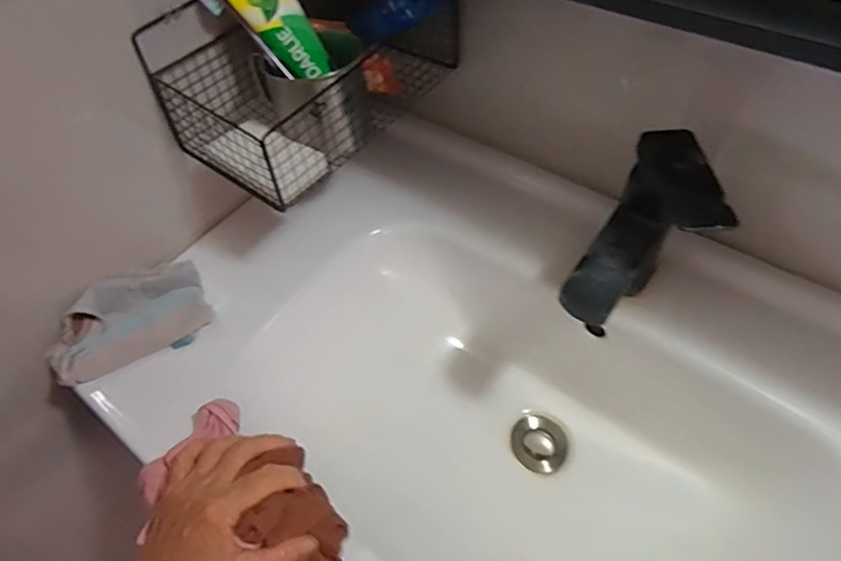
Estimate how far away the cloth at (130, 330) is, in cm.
55.3
